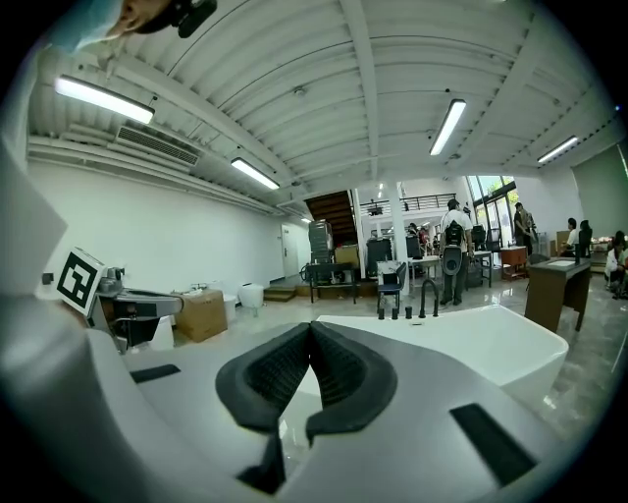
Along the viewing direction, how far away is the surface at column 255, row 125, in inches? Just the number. 64.7
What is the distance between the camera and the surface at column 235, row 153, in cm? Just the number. 208.8
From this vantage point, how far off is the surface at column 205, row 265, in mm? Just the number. 2514
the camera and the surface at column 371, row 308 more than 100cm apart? yes
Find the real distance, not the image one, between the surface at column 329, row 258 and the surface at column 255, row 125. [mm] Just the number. 2989
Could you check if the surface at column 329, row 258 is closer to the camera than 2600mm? no
